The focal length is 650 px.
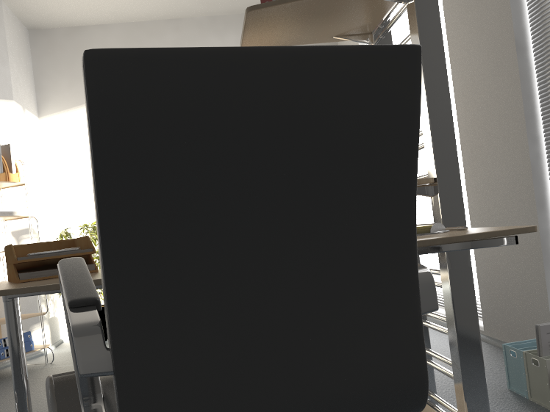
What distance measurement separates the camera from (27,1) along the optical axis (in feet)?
18.6

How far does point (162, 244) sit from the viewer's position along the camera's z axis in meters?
0.89

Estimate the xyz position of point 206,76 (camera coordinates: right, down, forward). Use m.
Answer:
(-0.09, -0.17, 0.86)

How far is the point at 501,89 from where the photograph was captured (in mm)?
3235

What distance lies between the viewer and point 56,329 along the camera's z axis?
6.01 metres

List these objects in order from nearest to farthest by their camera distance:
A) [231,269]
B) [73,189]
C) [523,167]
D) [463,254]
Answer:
[231,269]
[463,254]
[523,167]
[73,189]

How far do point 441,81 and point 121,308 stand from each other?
1319 millimetres

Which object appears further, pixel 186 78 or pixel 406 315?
pixel 406 315

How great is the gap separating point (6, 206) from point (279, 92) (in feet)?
16.1

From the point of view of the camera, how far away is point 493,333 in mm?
3666

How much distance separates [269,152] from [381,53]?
221 millimetres

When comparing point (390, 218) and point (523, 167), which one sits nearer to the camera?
point (390, 218)

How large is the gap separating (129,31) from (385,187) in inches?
234

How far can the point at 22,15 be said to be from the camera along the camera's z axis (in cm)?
597

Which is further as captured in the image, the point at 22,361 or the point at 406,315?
the point at 22,361

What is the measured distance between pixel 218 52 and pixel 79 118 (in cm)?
584

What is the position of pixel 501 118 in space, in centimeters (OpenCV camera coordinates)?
(115, -44, 328)

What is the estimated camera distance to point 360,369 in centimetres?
100

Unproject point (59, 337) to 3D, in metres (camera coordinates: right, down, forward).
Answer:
(-1.99, 1.21, 6.06)

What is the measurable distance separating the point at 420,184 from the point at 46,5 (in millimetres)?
4893

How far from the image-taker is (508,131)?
127 inches

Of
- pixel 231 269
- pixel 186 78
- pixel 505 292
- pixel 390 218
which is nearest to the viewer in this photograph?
pixel 186 78

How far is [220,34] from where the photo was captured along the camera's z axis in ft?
21.5
